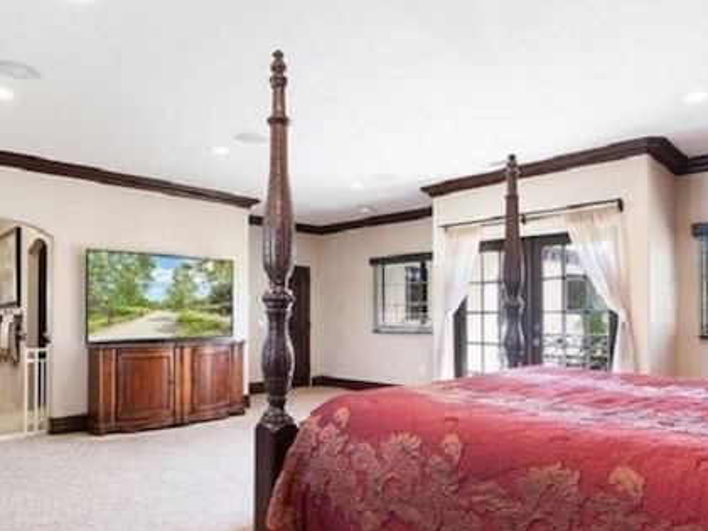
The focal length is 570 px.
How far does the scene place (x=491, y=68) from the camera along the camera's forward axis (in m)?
3.38

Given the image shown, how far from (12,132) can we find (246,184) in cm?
235

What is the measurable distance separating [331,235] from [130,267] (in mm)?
3726

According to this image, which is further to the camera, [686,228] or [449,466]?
[686,228]

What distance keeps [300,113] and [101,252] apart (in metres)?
2.96

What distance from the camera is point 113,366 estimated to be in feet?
18.4

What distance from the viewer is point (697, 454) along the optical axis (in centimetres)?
138

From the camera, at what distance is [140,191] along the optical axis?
639cm

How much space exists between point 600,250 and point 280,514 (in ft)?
13.0

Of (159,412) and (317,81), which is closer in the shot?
(317,81)

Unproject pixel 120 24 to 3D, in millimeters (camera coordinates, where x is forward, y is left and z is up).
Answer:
(2930, 1161, 1201)

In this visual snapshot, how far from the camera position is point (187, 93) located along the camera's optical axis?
3844 mm

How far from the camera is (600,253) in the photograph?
502cm

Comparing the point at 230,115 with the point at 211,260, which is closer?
the point at 230,115

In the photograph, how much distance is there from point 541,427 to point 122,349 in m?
4.91

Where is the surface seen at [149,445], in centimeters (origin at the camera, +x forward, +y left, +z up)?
(509, 181, -161)

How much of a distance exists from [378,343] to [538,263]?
328 cm

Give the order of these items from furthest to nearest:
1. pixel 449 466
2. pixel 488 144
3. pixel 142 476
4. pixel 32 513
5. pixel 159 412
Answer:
pixel 159 412 > pixel 488 144 > pixel 142 476 > pixel 32 513 > pixel 449 466

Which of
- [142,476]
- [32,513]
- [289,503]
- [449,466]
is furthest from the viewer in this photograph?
[142,476]

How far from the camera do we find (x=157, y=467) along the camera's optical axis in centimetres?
436

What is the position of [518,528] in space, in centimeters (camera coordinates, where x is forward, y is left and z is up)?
(155, -46, -73)

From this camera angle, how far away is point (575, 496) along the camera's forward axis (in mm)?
1470

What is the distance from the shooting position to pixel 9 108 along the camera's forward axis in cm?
422
